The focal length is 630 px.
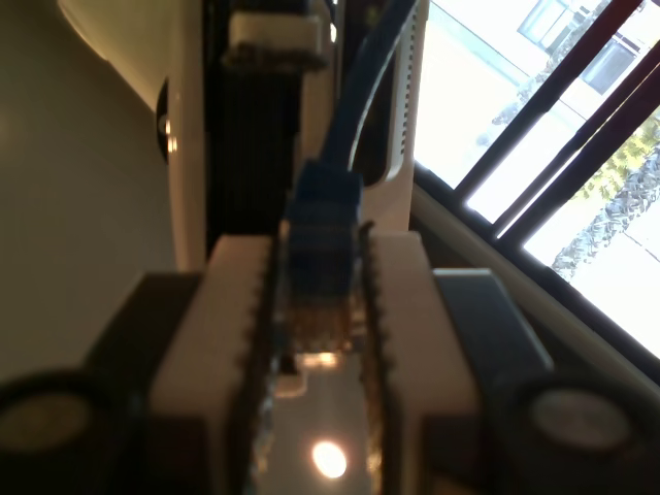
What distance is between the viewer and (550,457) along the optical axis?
2.49 inches

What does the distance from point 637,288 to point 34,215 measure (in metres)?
2.048

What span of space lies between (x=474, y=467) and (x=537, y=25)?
2.452 metres

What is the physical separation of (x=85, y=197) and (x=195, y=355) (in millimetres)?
1917

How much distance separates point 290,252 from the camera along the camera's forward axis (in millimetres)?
112

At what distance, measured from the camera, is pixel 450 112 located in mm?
2364

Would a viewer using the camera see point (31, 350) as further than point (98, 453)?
Yes

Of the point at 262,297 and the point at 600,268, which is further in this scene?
the point at 600,268

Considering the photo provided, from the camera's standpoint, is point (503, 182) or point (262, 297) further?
point (503, 182)

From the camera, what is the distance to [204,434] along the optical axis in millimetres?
72

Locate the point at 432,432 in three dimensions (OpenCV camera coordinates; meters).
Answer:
(0.012, 0.021, 0.073)

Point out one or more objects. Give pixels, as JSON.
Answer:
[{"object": "cable", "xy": [322, 221]}]

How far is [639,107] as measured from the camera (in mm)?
2036

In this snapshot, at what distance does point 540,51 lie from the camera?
7.381ft

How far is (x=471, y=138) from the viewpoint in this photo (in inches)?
91.55

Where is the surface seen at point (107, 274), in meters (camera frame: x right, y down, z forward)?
(-0.660, 0.069, 1.895)

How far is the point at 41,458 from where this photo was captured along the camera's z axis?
64mm
